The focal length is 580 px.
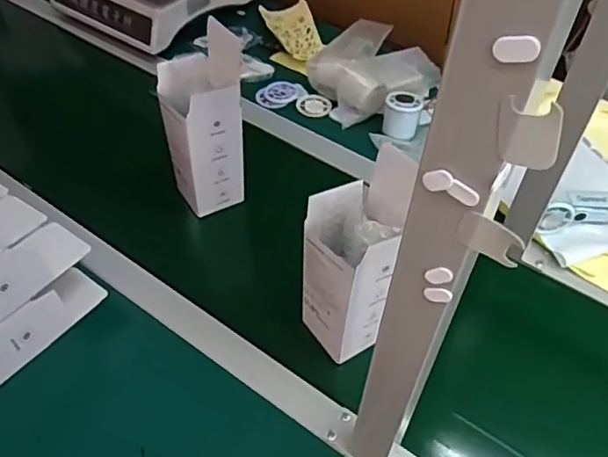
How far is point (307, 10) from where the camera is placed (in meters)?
1.122

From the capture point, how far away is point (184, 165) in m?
0.737

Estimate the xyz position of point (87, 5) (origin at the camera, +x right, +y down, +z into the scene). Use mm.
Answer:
(-393, -404, 1044)

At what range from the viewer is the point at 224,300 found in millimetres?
953

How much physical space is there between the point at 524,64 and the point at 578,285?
0.583 metres

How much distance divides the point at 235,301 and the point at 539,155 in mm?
760

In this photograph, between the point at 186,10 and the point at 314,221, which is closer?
the point at 314,221

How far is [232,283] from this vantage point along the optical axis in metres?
0.951

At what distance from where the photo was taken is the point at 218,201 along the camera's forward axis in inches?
30.42

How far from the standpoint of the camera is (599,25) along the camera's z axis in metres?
0.529

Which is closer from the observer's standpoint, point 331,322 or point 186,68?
point 331,322

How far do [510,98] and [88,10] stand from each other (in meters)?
1.003

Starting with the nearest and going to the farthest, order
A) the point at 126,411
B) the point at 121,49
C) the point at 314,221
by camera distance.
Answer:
the point at 314,221 < the point at 126,411 < the point at 121,49

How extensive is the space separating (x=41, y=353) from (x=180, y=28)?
622 mm

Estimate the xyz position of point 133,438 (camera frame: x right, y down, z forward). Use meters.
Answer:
(-0.195, 0.239, 0.655)

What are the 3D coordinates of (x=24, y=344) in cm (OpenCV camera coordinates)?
(-29.9, 12.4, 61.5)

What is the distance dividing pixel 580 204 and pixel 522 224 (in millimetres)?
113

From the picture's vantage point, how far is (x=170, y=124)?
0.722m

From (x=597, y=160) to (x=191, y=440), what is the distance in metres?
0.687

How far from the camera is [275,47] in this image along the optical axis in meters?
1.040

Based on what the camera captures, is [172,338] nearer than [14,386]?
No

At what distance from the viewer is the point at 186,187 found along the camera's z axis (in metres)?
0.765

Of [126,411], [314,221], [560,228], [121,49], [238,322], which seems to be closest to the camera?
[314,221]
